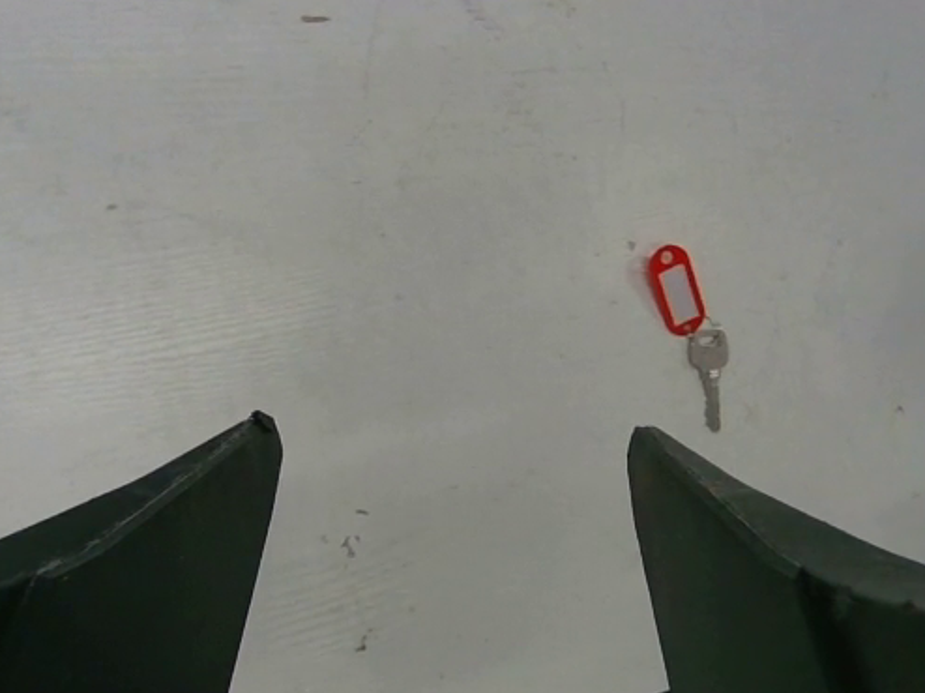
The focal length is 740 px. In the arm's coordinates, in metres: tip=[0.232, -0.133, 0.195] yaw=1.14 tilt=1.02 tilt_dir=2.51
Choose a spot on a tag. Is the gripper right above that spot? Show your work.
Tag: pixel (671, 270)
Where the gripper would land: (337, 434)
Offset right in the picture: about 0.163 m
Offset up in the picture: about 0.083 m
Picture right, in the arm's axes = (cos(yaw), sin(yaw)) = (cos(1.14), sin(1.14)) = (0.418, 0.909)
Picture up, in the arm's axes = (-sin(yaw), cos(yaw)) = (-0.909, 0.418)
Move = offset right * picture right + offset up * picture up = 0.163 * (0.418, 0.909) + 0.083 * (-0.909, 0.418) = (-0.007, 0.183) m
New position = tip + move = (0.232, -0.133) + (-0.007, 0.183) = (0.225, 0.050) m
Distance to move = sqrt((-0.007)^2 + 0.183^2) = 0.183 m
Lined up (within 0.02 m)? 0.183 >= 0.02, so no
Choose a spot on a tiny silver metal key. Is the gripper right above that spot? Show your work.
Tiny silver metal key: pixel (708, 345)
Where the gripper would land: (337, 434)
Offset right in the picture: about 0.189 m
Offset up in the picture: about 0.047 m
Picture right, in the arm's axes = (cos(yaw), sin(yaw)) = (cos(1.14), sin(1.14)) = (0.418, 0.909)
Picture up, in the arm's axes = (-sin(yaw), cos(yaw)) = (-0.909, 0.418)
Move = offset right * picture right + offset up * picture up = 0.189 * (0.418, 0.909) + 0.047 * (-0.909, 0.418) = (0.036, 0.191) m
New position = tip + move = (0.232, -0.133) + (0.036, 0.191) = (0.268, 0.058) m
Distance to move = sqrt(0.036^2 + 0.191^2) = 0.194 m
Lined up (within 0.02 m)? 0.194 >= 0.02, so no
